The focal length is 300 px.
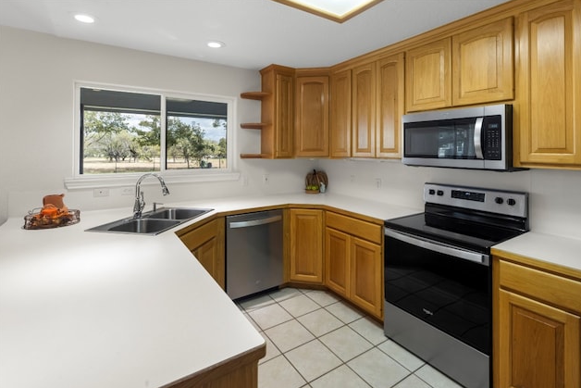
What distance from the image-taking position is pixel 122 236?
1.85 metres

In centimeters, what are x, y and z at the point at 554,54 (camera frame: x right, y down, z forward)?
(144, -76, 164)

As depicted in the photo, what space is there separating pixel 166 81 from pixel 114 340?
2643mm

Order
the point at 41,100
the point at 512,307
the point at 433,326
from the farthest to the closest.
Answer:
1. the point at 41,100
2. the point at 433,326
3. the point at 512,307

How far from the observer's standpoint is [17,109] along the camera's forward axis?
230cm

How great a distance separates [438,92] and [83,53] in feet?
9.32

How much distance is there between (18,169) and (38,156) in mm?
158

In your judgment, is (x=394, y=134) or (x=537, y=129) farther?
(x=394, y=134)

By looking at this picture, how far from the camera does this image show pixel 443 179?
2.47m

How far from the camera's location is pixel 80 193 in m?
2.55

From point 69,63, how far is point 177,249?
2.01 m

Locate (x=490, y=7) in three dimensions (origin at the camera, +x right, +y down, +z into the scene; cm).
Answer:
(124, -115, 187)

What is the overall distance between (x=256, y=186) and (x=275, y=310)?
4.52 feet

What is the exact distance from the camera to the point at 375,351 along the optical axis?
84.7 inches

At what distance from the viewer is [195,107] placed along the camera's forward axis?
3.14 metres

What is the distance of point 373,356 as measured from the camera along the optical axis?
82.7 inches

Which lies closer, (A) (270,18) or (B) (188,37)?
(A) (270,18)

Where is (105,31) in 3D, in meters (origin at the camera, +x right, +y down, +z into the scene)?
(-1.41, -1.23, 2.31)

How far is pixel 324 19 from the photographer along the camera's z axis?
2.08 metres

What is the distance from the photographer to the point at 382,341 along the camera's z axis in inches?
89.3

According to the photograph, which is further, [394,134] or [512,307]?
[394,134]

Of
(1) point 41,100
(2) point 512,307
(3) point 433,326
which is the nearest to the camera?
(2) point 512,307

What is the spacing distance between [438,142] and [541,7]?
891 mm
